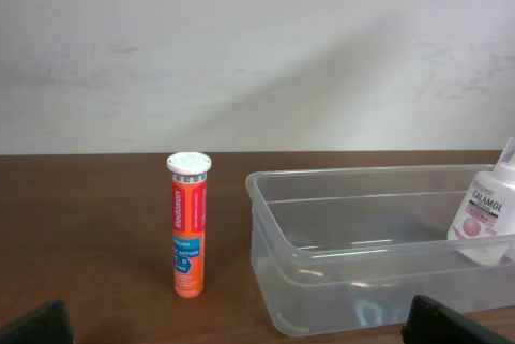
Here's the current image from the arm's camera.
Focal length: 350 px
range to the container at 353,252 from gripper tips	18 centimetres
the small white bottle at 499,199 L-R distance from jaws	Right 27 centimetres
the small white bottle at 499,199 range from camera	37 centimetres
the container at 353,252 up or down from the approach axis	Down
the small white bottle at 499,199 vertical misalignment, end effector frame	Down 9 centimetres
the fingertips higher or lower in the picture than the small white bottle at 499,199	Lower
